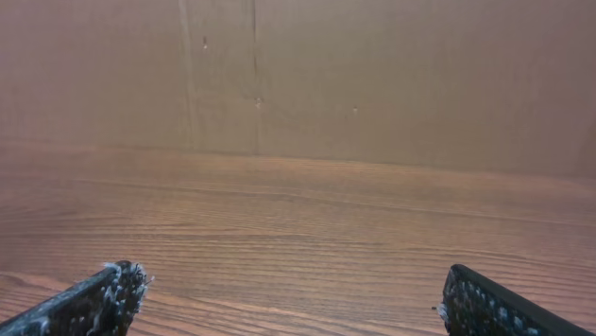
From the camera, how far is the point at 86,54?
Approx. 62.6 centimetres
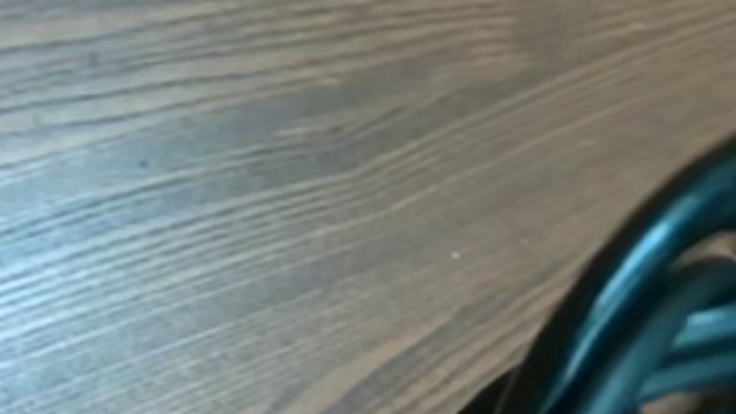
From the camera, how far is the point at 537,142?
Approx. 41.0 centimetres
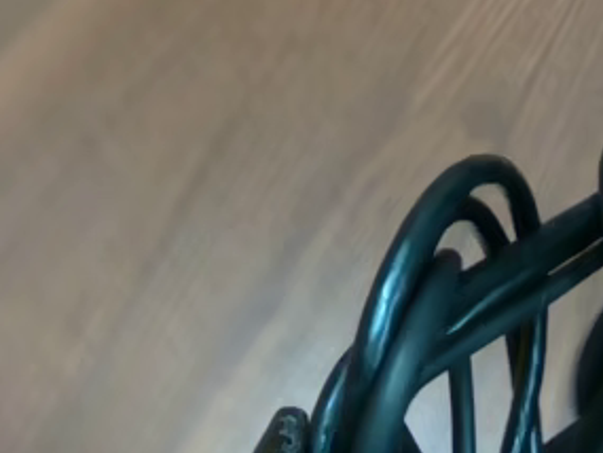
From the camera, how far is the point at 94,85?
Approx. 57.8 centimetres
